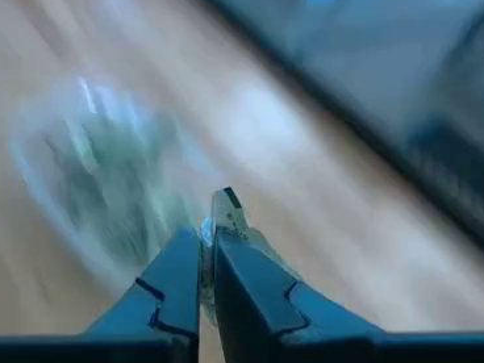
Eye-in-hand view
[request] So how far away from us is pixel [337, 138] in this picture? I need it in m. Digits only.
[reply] 0.417
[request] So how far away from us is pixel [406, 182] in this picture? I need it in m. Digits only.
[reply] 0.400
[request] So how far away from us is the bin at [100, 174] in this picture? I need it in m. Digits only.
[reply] 0.253
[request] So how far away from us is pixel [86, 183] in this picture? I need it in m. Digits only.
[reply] 0.252
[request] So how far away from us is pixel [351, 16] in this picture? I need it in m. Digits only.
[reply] 2.752
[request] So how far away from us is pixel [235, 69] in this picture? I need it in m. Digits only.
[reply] 0.441
